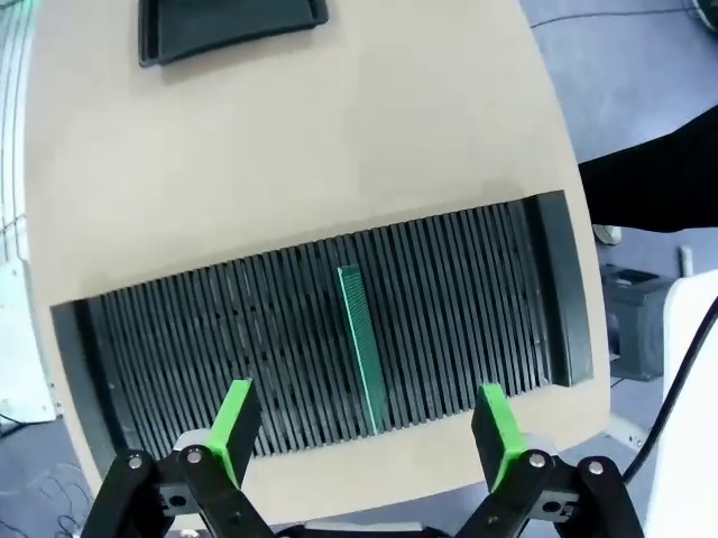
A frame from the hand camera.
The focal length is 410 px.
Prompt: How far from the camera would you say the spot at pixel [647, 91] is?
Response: 1.295m

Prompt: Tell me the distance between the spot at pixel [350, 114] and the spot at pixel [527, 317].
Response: 0.251m

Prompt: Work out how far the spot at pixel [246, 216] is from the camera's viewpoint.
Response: 0.351m

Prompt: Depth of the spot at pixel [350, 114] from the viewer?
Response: 0.355m

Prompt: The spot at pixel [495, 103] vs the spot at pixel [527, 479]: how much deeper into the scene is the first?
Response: 0.281m

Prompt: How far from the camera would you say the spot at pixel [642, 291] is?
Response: 0.898m

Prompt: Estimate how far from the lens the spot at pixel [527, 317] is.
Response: 0.345m

